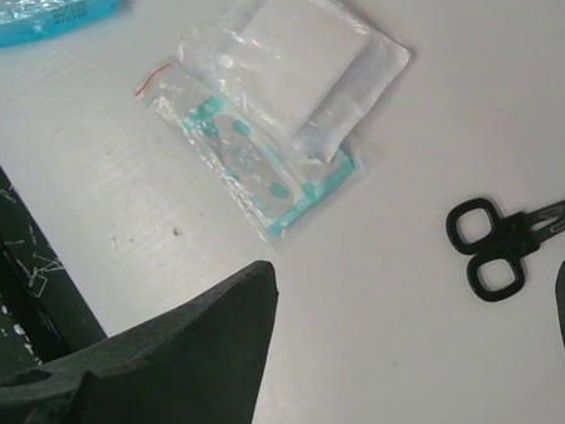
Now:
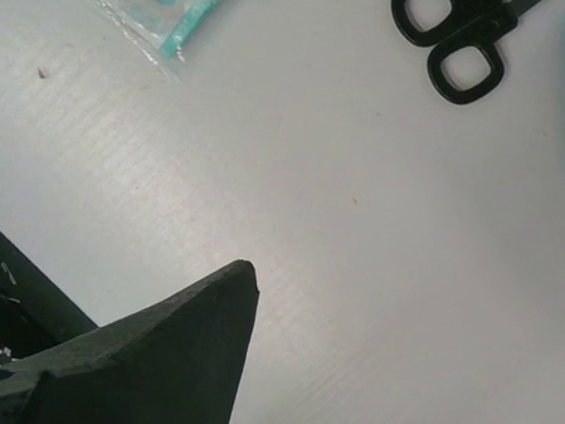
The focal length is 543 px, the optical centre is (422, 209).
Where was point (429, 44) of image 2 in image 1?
[471, 253]
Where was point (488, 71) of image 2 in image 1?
[513, 279]
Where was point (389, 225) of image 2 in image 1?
[418, 387]
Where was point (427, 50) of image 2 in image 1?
[468, 257]
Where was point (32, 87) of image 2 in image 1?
[166, 240]
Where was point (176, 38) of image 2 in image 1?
[282, 223]
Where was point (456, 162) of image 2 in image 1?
[478, 345]
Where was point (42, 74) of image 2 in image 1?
[176, 232]
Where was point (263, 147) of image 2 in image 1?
[331, 311]
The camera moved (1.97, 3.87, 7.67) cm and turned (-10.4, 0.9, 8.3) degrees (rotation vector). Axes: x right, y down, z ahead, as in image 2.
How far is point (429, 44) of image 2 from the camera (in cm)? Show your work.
Same point in image 1: (471, 253)
Lens distortion: small
With the camera's turn undone = (471, 253) rotated by (10.4, -0.9, -8.3) degrees = (461, 148)
Disparity in y = 148 - 44 = 104 px
Pixels from centre = 148 - 209 = -61 px
Depth = (focal length · move down - pixels from centre · move ahead) / disparity = (543 · 3.87 - (-61) · 7.67) / 104 = (2101.41 - (-467.87)) / 104 = 2569.28 / 104 = 24.7 cm
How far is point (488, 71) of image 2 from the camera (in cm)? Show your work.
Same point in image 1: (513, 279)
Lens distortion: small
With the camera's turn undone = (513, 279) rotated by (10.4, -0.9, -8.3) degrees = (506, 167)
Disparity in y = 167 - 71 = 96 px
Pixels from centre = 167 - 209 = -42 px
Depth = (focal length · move down - pixels from centre · move ahead) / disparity = (543 · 3.87 - (-42) · 7.67) / 96 = (2101.41 - (-322.14)) / 96 = 2423.55 / 96 = 25.2 cm
